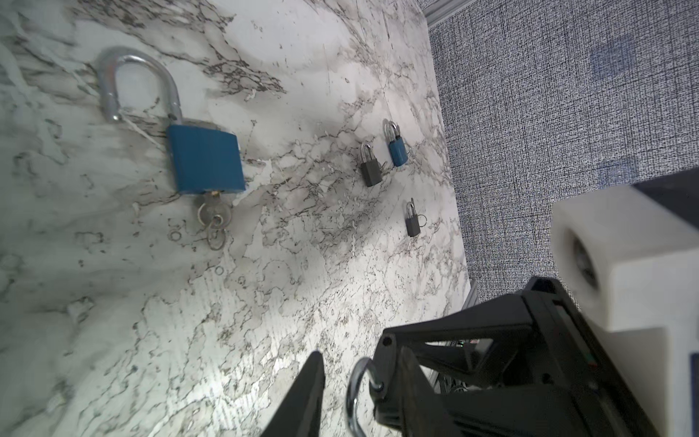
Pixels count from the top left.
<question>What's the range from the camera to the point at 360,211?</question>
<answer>Depth: 11.4 in.</answer>
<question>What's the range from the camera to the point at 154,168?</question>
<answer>Depth: 5.3 in.</answer>
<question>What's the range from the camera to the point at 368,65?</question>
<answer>Depth: 13.9 in.</answer>
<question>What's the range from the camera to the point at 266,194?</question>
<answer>Depth: 7.5 in.</answer>
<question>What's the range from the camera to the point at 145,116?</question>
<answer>Depth: 5.3 in.</answer>
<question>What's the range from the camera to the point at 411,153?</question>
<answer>Depth: 17.6 in.</answer>
